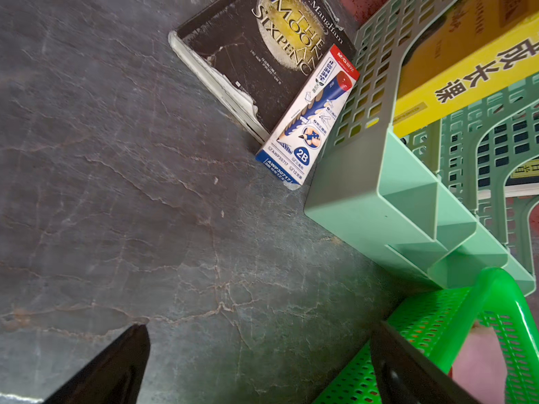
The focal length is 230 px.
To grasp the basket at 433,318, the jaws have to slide right.
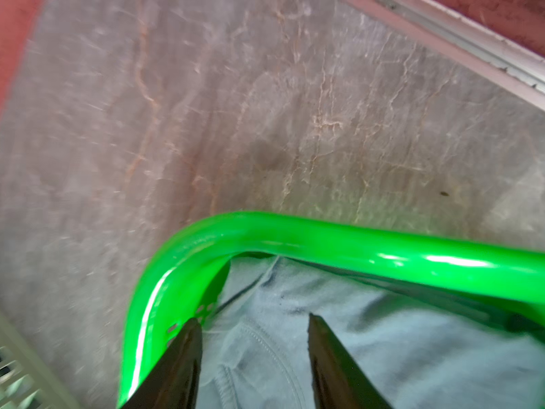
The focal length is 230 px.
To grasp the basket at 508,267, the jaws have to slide right.
